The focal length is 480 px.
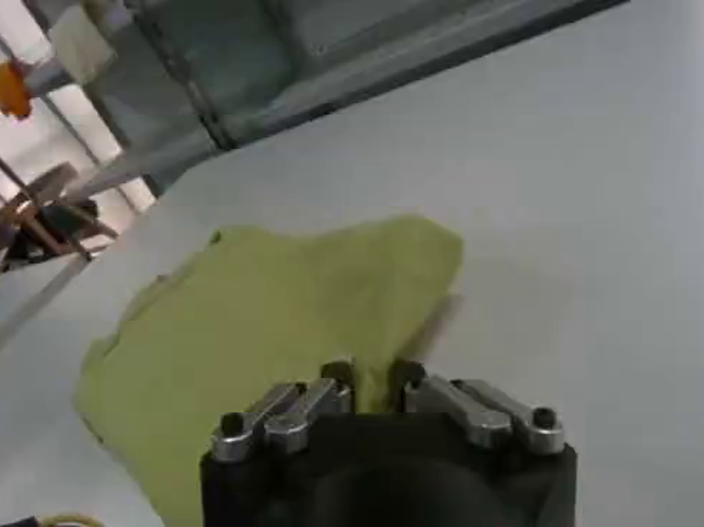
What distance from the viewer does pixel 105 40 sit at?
1244 millimetres

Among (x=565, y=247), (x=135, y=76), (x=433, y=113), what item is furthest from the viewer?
(x=135, y=76)

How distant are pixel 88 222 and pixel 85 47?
57.84 inches

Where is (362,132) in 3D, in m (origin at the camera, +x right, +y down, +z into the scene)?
(0.011, -0.142, 0.518)

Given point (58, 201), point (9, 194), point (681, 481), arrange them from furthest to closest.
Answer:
point (9, 194), point (58, 201), point (681, 481)

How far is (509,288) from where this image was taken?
0.764 ft

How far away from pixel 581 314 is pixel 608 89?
216 millimetres

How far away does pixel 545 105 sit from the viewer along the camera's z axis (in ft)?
1.193

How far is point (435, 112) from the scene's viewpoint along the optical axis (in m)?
0.460

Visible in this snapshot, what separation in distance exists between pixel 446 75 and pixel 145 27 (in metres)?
0.800

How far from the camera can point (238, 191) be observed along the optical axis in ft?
1.877

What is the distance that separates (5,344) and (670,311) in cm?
64.8

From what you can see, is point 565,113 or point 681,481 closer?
point 681,481

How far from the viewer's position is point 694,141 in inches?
9.85

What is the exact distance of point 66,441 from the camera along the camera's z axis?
321 millimetres

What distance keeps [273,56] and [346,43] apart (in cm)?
20.9

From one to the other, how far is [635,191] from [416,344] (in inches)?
5.49

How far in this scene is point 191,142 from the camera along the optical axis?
4.620 ft

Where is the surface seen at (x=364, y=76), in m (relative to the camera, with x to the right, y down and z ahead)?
(0.029, -0.412, 1.053)

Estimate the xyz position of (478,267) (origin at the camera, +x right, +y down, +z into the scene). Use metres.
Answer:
(0.068, 0.002, 0.256)

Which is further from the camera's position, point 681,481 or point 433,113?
point 433,113

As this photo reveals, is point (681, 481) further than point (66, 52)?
No

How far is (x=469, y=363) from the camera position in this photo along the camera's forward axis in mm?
208
